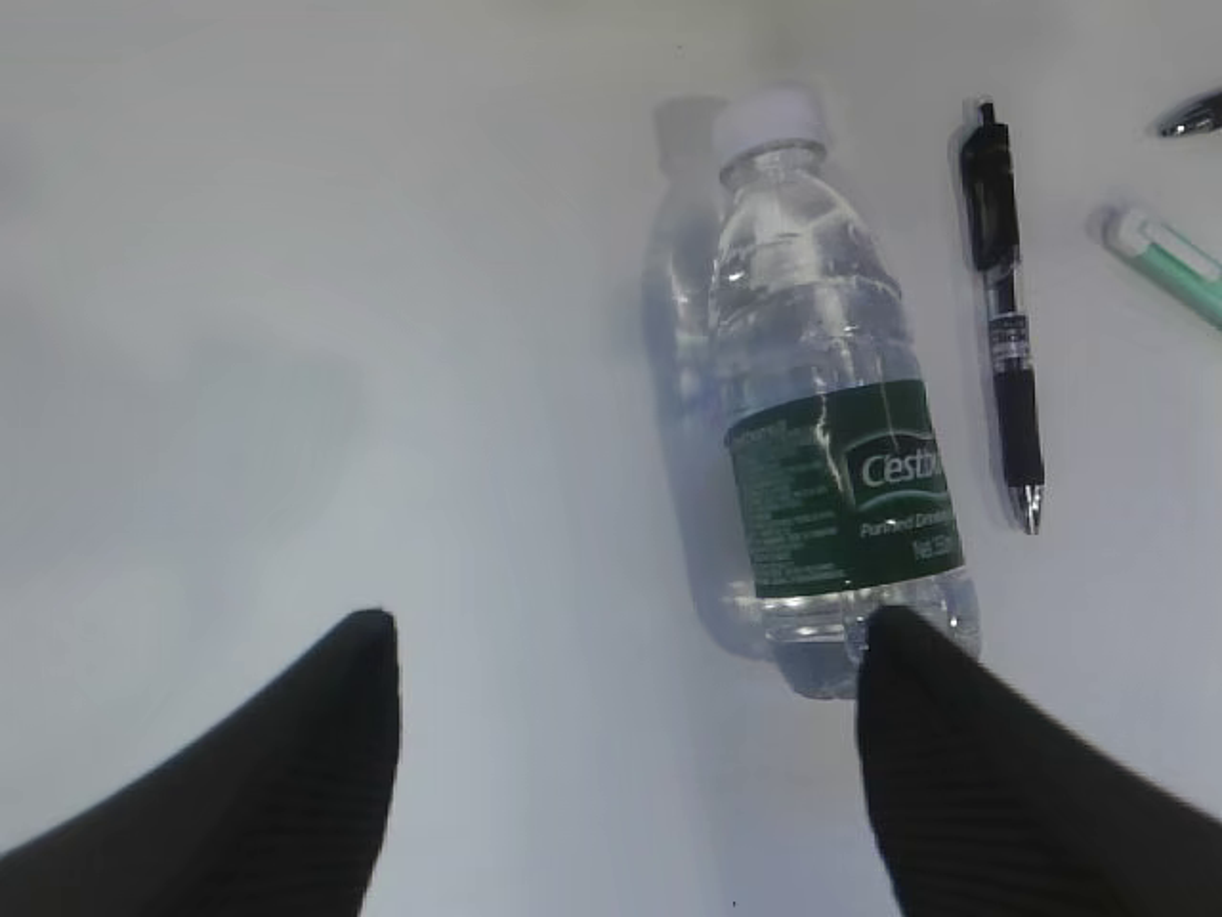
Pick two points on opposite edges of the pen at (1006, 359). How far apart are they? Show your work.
Real size ~ 14.7 cm
Edge pixels: (980, 104), (1024, 528)
Size in pixels = sqrt((1024 - 980)**2 + (528 - 104)**2) = 426 px
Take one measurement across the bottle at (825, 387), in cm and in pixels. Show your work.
Real size ~ 5.6 cm
Edge pixels: (723, 413), (916, 366)
Size in pixels = sqrt((916 - 723)**2 + (413 - 366)**2) = 199 px
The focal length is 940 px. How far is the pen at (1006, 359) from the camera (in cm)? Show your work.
Distance = focal length * real size / size in pixels = 940 * 14.7 / 426 = 32.4 cm
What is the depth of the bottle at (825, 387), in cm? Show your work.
Distance = focal length * real size / size in pixels = 940 * 5.6 / 199 = 26.5 cm
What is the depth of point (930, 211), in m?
0.33
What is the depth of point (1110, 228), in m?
0.33
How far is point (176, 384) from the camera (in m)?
0.30
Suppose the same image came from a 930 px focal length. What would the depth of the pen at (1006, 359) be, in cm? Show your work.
Distance = focal length * real size / size in pixels = 930 * 14.7 / 426 = 32.1 cm
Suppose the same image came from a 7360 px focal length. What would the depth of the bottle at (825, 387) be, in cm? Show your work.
Distance = focal length * real size / size in pixels = 7360 * 5.6 / 199 = 207.1 cm
